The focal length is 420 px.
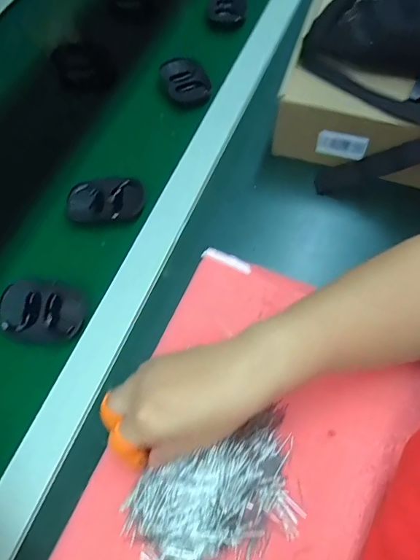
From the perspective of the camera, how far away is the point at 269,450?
13.57 inches

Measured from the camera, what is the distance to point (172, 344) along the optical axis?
0.396 meters

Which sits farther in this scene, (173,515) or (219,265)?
(219,265)

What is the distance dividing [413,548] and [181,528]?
0.543ft

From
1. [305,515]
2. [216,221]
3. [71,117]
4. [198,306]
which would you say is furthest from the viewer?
[71,117]

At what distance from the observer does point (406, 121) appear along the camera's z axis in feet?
1.346

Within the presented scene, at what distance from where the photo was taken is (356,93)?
433mm

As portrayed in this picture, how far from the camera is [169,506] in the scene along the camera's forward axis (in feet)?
1.073

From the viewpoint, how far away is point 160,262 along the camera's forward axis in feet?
1.475

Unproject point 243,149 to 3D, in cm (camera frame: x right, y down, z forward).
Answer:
(3.9, -15.4, 49.5)

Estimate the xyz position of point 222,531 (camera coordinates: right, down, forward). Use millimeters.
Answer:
(10, 192, 319)

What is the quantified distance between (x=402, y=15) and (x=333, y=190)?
178 millimetres

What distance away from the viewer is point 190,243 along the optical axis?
0.459 metres

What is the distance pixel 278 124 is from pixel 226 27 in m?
0.286

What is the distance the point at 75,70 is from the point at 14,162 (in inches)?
6.15

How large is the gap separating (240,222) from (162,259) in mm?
99

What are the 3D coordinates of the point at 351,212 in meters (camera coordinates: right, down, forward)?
(0.159, -0.075, 0.467)

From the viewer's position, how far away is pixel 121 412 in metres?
0.315

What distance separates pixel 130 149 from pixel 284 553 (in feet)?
1.554

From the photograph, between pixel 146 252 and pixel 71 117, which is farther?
pixel 71 117

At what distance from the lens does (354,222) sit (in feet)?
1.529

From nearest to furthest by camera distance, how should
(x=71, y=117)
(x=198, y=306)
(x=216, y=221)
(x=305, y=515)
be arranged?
1. (x=305, y=515)
2. (x=198, y=306)
3. (x=216, y=221)
4. (x=71, y=117)

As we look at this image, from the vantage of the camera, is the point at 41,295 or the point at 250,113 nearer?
the point at 41,295
